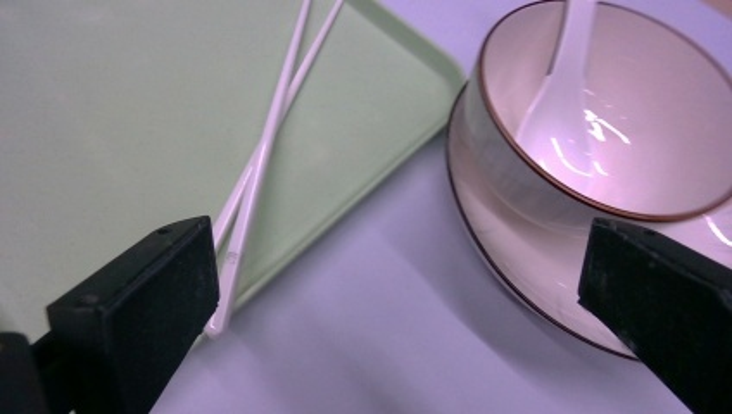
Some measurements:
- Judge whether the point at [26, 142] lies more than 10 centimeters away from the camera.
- Yes
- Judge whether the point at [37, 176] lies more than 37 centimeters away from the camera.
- No
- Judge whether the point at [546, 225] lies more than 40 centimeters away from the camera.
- No
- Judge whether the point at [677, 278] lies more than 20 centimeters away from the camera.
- No
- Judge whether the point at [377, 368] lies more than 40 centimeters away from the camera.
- No
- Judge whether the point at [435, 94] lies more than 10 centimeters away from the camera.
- Yes
